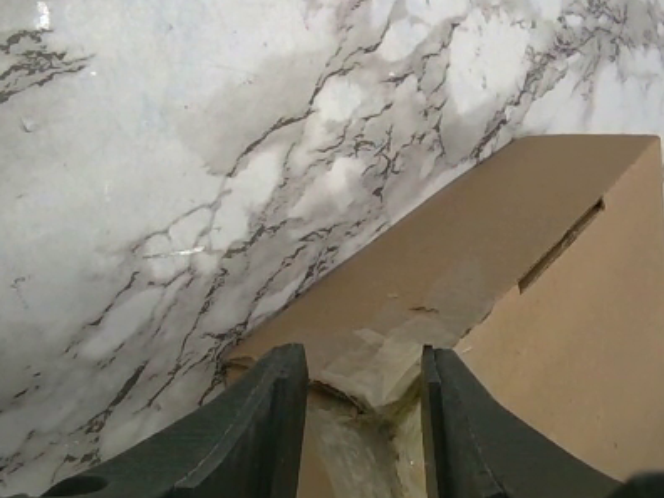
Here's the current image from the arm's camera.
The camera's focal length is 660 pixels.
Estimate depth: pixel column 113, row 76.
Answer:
Maybe 0.159 metres.
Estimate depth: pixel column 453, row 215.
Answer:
Maybe 0.229 metres.
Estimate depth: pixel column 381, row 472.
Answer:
Maybe 0.150 metres.
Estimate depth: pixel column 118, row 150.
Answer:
Maybe 0.161 metres.
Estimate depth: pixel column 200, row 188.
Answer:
Maybe 0.178 metres.
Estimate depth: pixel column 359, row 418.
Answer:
Maybe 0.147 metres.
